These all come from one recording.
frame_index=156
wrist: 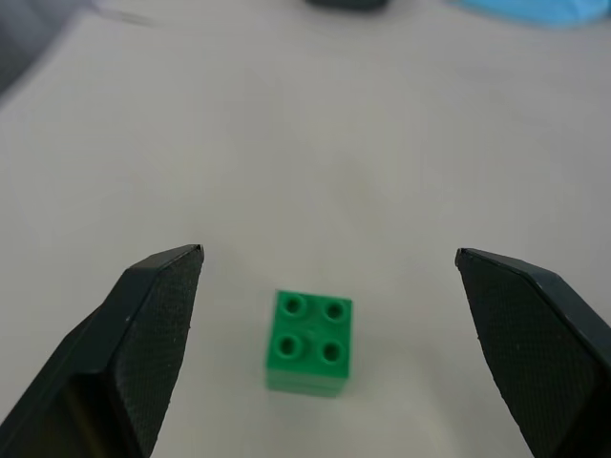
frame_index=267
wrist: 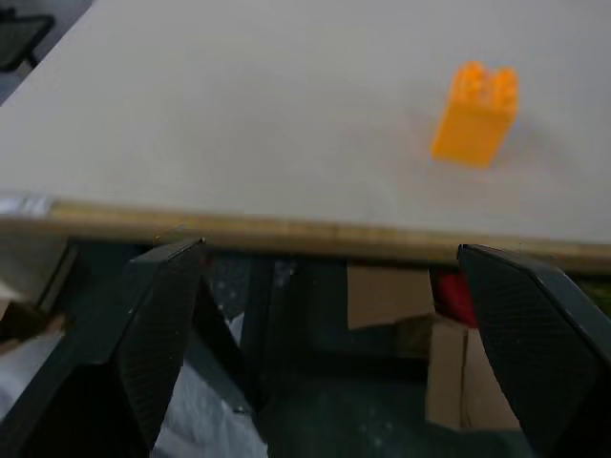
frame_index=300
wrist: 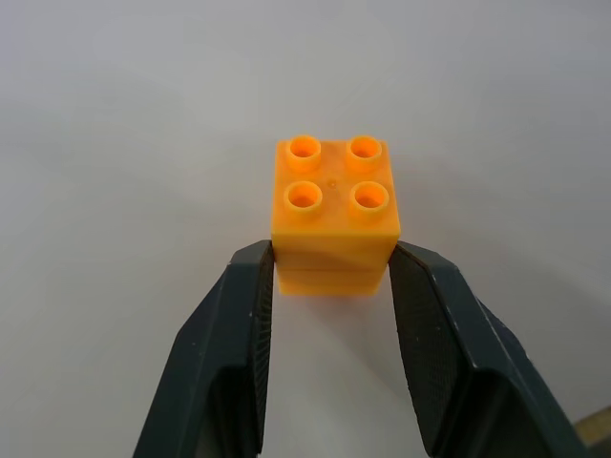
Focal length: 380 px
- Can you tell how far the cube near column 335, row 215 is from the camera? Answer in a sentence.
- I'd say 0.093m.
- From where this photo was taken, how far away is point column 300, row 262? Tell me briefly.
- Roughly 0.103m.
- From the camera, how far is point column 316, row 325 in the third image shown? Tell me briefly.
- 0.099m, roughly.
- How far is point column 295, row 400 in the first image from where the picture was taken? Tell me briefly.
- 0.143m, roughly.
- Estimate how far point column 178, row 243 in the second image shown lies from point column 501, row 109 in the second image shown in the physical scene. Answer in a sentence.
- My estimate is 0.162m.
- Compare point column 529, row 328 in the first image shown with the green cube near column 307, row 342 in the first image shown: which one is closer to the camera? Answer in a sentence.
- Point column 529, row 328 in the first image shown is nearer.
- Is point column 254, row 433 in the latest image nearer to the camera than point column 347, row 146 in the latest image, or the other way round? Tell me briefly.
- Closer: point column 254, row 433 in the latest image
